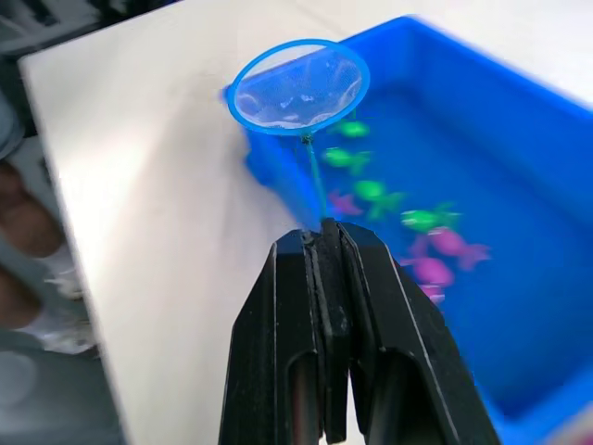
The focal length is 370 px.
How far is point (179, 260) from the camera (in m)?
0.296
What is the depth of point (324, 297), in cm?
6.7
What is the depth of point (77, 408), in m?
0.367
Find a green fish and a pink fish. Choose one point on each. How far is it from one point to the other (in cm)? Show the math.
Green fish: pixel (369, 190), depth ≈ 28.8 cm
Pink fish: pixel (447, 241), depth ≈ 25.1 cm
Offset in the image plane ≈ 6.0 cm
Depth offset = 28.8 - 25.1 = 3.7 cm
Total distance = √(offset in the image plane² + depth offset²) = √(6.0² + 3.7²) = 7.0 cm
